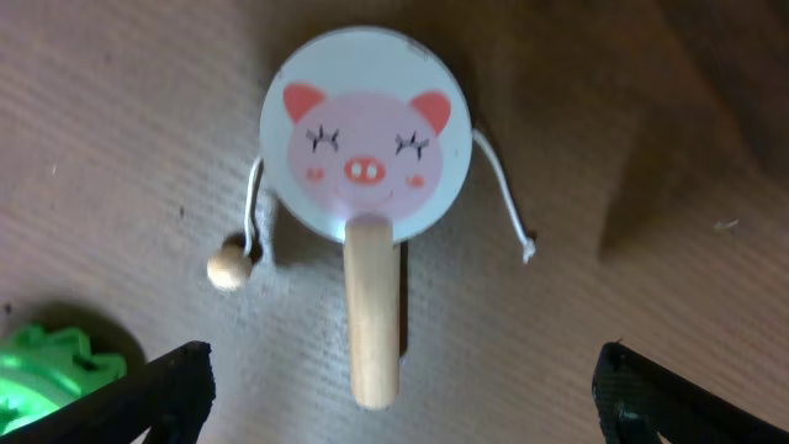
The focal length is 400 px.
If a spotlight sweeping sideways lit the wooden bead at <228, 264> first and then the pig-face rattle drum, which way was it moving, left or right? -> right
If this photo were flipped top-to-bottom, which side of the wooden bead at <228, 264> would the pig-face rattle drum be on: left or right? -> right
